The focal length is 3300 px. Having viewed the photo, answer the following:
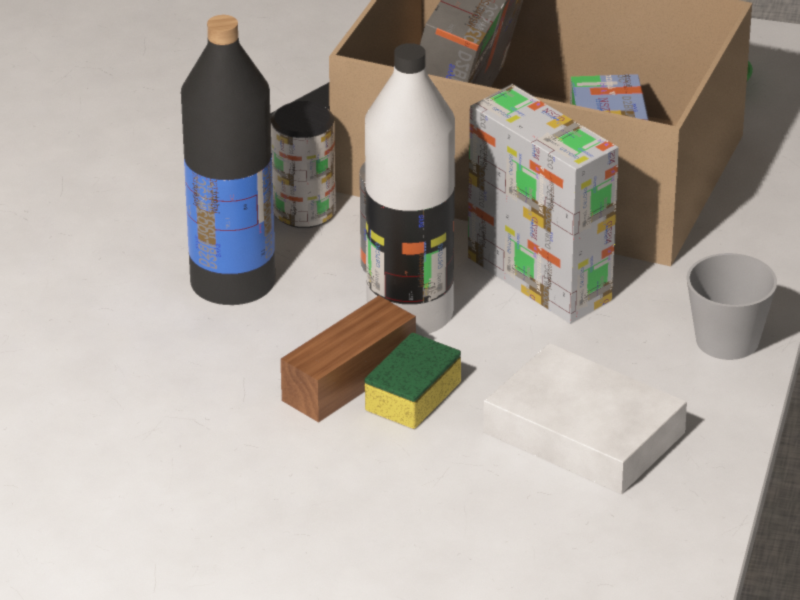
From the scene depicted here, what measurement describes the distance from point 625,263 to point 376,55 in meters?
0.368

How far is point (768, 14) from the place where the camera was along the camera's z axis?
497.0cm

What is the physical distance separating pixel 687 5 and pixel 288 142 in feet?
1.534

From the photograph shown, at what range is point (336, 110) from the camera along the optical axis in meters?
3.462

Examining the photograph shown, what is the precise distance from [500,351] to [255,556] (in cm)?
38.8

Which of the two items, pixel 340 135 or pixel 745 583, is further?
pixel 745 583

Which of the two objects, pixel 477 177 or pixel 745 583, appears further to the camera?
pixel 745 583

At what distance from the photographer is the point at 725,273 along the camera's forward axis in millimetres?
3312

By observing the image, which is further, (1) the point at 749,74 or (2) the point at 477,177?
(1) the point at 749,74

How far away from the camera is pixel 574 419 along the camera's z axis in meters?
3.152

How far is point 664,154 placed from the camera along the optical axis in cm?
333.8

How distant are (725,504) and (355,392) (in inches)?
15.21

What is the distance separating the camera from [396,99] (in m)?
3.179

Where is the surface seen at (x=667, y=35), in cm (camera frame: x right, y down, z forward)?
(28.9, -28.6, 356.5)

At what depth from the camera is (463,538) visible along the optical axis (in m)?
3.074

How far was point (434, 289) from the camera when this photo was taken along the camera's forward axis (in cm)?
329.6

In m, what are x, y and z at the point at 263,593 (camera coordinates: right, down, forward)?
(-0.125, 0.268, 3.013)
